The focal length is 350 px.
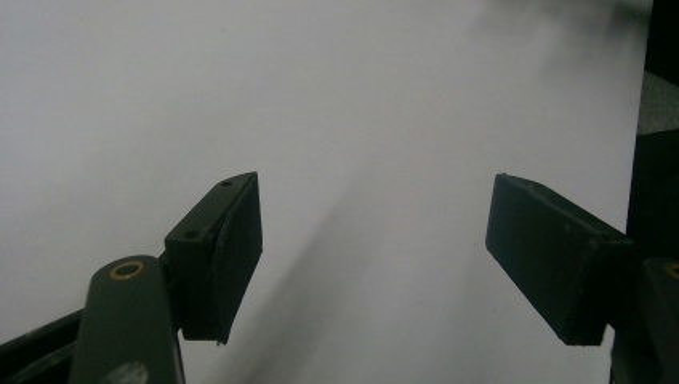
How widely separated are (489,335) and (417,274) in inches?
1.49

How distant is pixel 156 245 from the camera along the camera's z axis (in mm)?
140

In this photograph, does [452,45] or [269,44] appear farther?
[452,45]

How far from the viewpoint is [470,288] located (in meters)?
0.153

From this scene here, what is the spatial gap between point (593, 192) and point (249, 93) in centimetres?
19.6

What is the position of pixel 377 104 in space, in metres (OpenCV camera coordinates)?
(0.021, -0.049, 0.196)

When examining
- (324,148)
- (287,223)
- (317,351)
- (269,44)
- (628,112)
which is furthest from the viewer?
(628,112)

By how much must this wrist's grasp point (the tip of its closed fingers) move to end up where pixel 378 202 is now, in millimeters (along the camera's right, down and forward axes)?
(9, 3, 54)

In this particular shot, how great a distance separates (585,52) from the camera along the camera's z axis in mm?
254

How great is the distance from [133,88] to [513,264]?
187 mm

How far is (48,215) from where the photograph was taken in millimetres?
139

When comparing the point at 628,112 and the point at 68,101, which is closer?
the point at 68,101

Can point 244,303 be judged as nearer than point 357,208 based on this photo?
Yes

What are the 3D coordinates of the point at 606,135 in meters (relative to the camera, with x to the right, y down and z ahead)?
(0.165, -0.035, 0.214)

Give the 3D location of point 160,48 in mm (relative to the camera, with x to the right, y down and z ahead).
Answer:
(-99, -80, 191)

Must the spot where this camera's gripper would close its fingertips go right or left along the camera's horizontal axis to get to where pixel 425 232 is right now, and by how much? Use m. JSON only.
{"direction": "right", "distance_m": 0.030}

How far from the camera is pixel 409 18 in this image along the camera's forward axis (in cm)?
24.1

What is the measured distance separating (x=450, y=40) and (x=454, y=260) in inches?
6.20

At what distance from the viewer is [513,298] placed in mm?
154

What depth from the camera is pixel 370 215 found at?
162 mm

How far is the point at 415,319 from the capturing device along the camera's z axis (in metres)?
0.143

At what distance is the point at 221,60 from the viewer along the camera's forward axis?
0.194 metres

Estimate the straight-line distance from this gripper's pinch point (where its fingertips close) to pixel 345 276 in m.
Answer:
0.049

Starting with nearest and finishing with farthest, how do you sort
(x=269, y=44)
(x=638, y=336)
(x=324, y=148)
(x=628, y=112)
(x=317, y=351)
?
(x=638, y=336) → (x=317, y=351) → (x=324, y=148) → (x=269, y=44) → (x=628, y=112)

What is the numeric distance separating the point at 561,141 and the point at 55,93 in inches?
10.74

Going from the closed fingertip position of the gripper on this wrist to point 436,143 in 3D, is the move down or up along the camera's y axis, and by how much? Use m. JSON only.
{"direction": "up", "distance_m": 0.029}

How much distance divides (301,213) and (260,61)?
9.8 centimetres
